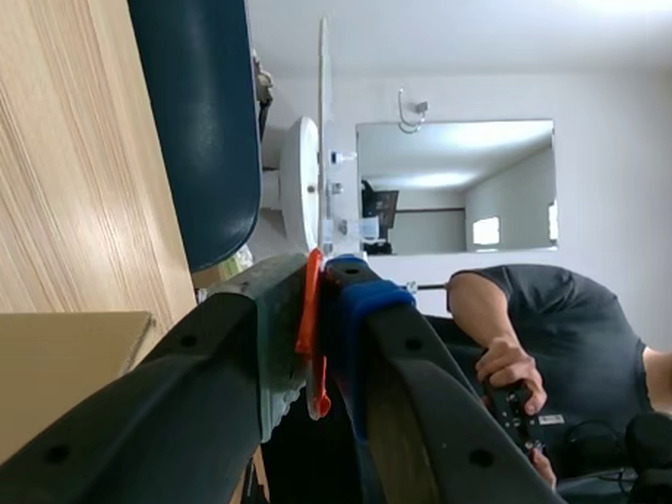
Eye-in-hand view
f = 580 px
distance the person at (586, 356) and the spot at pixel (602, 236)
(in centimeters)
about 176.5 centimeters
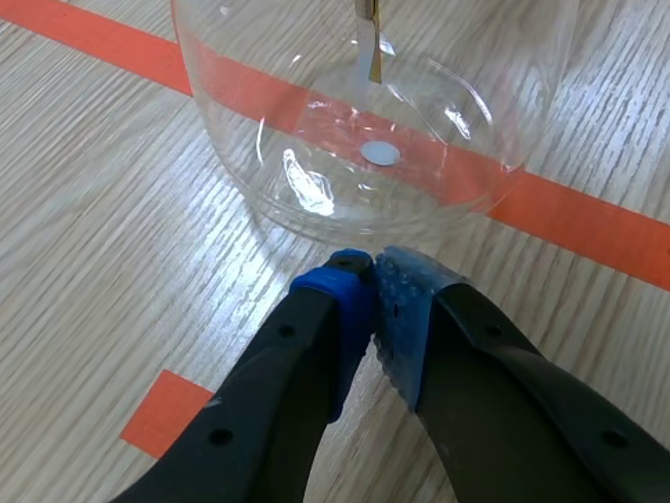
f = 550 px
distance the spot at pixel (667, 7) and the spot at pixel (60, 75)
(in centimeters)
about 22.4 centimeters
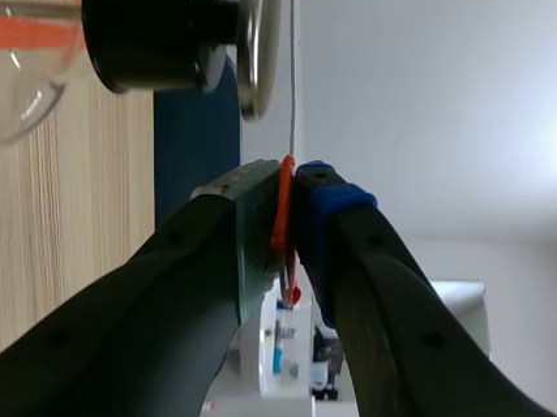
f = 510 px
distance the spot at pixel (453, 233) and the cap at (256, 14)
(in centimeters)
about 273.8 centimeters
